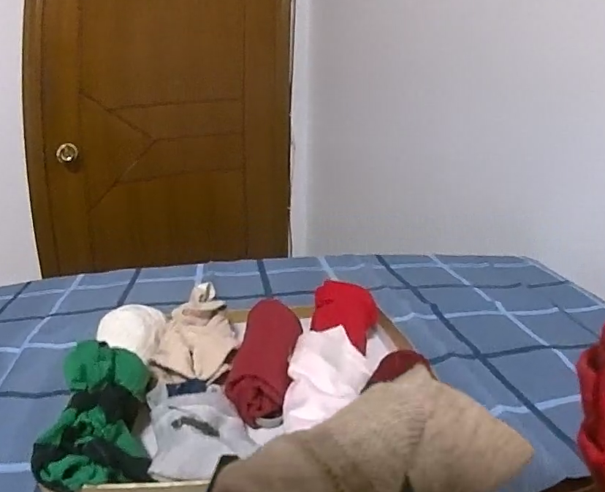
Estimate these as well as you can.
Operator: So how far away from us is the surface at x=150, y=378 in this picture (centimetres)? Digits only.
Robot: 33.8
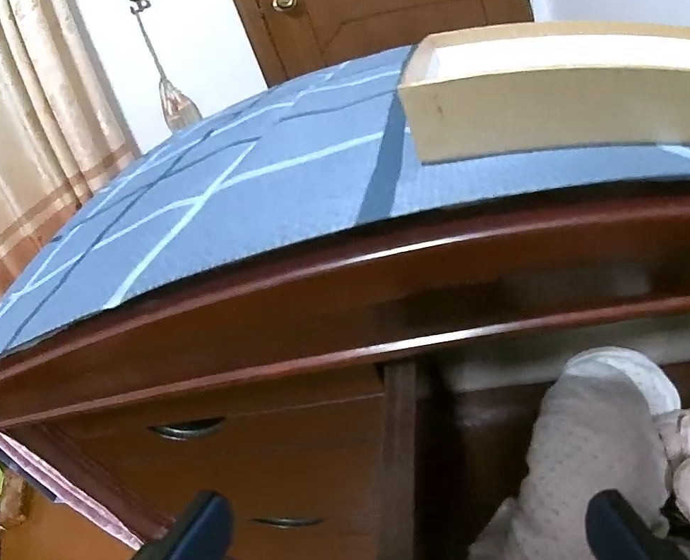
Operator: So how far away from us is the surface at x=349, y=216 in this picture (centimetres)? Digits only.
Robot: 12.6
